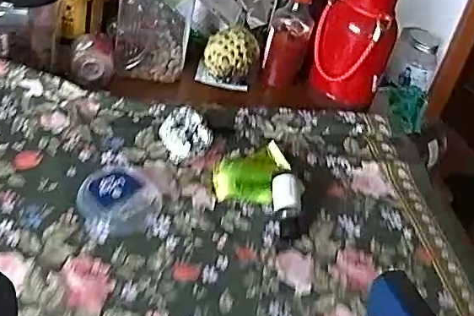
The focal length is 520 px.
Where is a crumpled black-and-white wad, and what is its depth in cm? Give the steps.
Pixel: (186, 135)
Edge pixels: (171, 109), (197, 156)
Size in pixels = √((197 - 171)² + (156 - 109)²) = 54 px
True size ≈ 5.9 cm
Depth = focal length × true size / size in pixels = 520 × 5.9 / 54 = 56.8 cm
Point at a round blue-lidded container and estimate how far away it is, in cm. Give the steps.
Pixel: (119, 198)
Edge pixels: (84, 220), (153, 182)
Size in pixels = √((153 - 84)² + (220 - 182)²) = 79 px
True size ≈ 7.8 cm
Depth = focal length × true size / size in pixels = 520 × 7.8 / 79 = 51.3 cm
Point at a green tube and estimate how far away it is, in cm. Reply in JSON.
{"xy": [251, 177], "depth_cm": 53.2}
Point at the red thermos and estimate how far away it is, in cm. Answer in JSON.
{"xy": [355, 36], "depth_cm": 62.5}
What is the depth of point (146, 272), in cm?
44.6
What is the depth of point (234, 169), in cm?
53.5
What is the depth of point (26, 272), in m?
0.425
